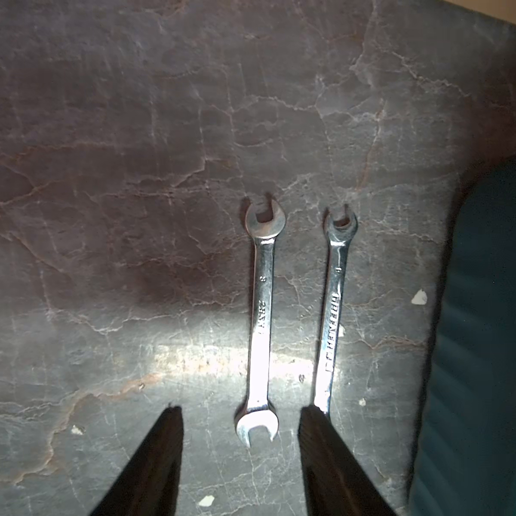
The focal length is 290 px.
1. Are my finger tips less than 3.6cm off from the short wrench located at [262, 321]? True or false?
False
